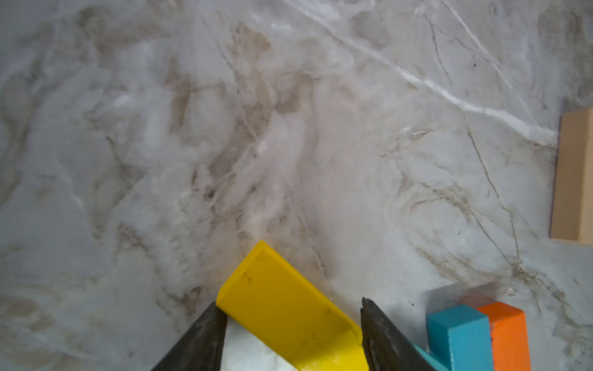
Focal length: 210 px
Prompt: quick q: the point at 136,128 under 5 cm from the cam?
(1) No
(2) Yes
Response: (1)

Prompt: Figure out whether the point at 489,341 or the point at 174,179 is nearer the camera.
(1) the point at 489,341
(2) the point at 174,179
Response: (2)

Prompt: distance camera the yellow block at 282,308
(1) 9.0 cm
(2) 4.3 cm
Response: (1)

Prompt: Checking: how far is the yellow block at 282,308 from the point at 136,128?
(1) 4.7 cm
(2) 6.8 cm
(3) 9.7 cm
Response: (3)

